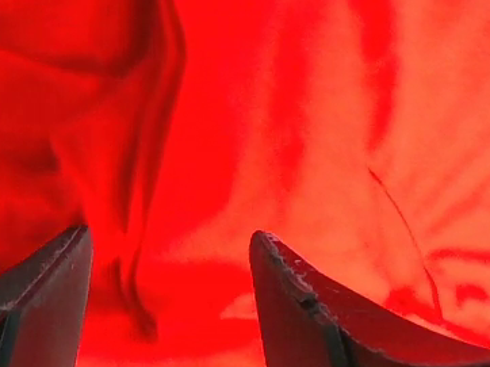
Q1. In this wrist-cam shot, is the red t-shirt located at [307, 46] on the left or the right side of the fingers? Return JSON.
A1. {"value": "right"}

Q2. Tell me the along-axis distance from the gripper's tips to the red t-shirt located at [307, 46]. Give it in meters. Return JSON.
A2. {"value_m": 0.062}

